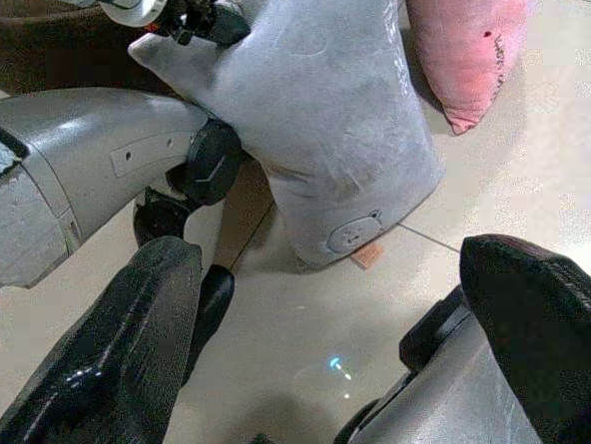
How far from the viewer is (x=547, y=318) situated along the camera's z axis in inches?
2.80

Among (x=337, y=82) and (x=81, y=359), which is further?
(x=337, y=82)

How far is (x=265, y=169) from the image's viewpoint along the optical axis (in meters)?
0.456

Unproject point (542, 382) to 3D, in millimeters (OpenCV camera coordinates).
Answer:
(45, 30, 74)

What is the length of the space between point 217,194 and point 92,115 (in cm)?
16.7

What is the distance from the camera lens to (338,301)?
60.7 cm

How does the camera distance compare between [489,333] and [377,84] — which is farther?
[377,84]

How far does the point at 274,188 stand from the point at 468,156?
0.349 metres

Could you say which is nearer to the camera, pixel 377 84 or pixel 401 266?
pixel 377 84

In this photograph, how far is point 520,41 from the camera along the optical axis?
57.7cm

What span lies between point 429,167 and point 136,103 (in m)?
0.391

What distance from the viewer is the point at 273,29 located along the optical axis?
0.327 meters

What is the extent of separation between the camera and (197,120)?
1.190 feet

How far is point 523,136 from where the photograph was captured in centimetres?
64.2

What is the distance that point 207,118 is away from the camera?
0.376 m

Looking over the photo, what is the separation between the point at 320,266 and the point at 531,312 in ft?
1.758

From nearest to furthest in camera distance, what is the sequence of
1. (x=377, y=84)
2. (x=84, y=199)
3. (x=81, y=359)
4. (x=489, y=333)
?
(x=81, y=359) < (x=489, y=333) < (x=84, y=199) < (x=377, y=84)

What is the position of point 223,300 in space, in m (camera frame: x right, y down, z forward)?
(-0.110, 0.121, 0.628)

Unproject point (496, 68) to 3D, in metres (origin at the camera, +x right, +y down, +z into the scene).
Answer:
(0.286, -0.218, 0.574)

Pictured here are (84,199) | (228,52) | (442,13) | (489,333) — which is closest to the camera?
(489,333)

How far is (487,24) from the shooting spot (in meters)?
0.519

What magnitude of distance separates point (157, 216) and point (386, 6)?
0.995ft

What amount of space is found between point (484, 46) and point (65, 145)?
529 millimetres
